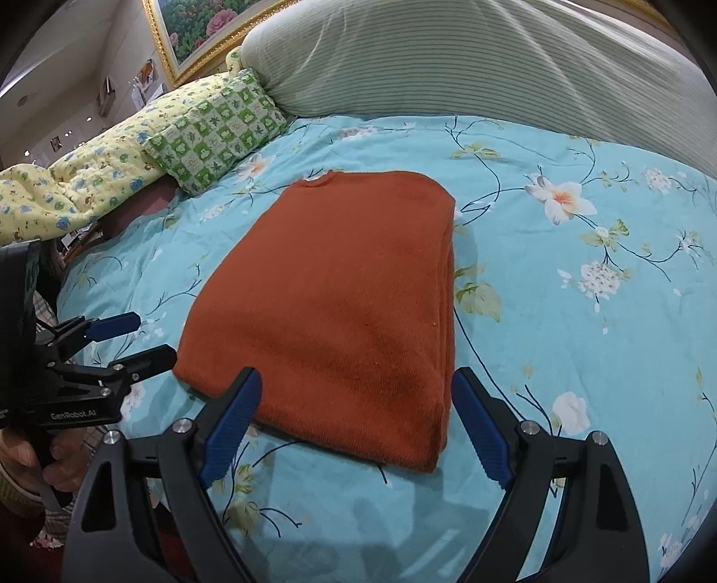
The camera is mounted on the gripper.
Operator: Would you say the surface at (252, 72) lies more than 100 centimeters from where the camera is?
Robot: no
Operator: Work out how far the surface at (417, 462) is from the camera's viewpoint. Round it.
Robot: 13 centimeters
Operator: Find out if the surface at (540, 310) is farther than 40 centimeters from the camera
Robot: no
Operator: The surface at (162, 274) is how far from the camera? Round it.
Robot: 36 centimeters
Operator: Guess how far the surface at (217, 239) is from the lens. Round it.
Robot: 38 centimeters
